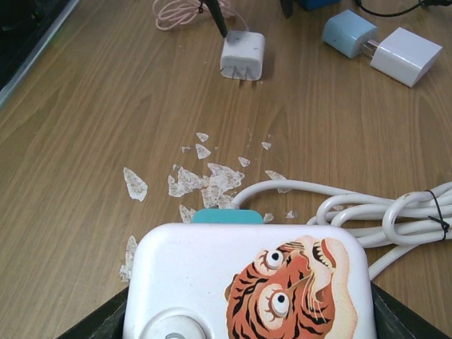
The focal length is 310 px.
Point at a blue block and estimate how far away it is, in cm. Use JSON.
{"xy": [347, 31], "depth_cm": 33.3}
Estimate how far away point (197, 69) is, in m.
0.331
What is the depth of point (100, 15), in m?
0.377
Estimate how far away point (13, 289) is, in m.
0.212
